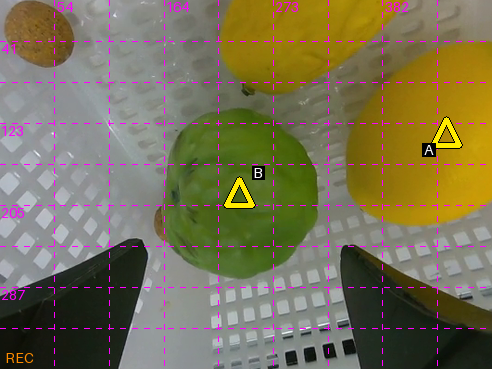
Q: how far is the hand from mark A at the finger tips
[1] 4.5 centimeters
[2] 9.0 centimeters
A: 2
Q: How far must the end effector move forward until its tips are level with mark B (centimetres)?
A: 1.3 centimeters
